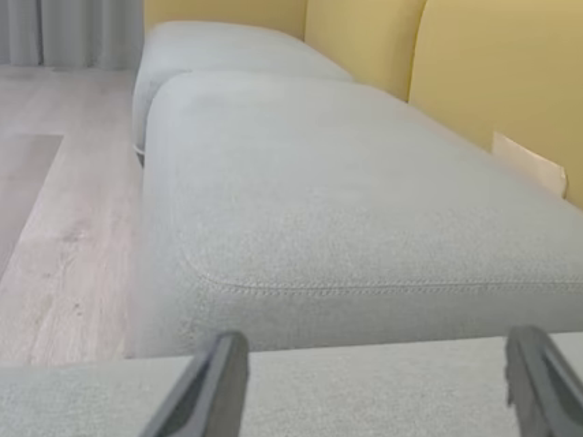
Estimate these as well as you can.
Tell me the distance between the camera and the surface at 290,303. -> 600 mm
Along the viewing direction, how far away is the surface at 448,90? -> 1439 mm
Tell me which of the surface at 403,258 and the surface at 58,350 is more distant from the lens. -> The surface at 58,350
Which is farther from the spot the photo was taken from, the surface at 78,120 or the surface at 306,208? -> The surface at 78,120
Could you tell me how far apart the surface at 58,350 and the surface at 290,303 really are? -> 629 mm
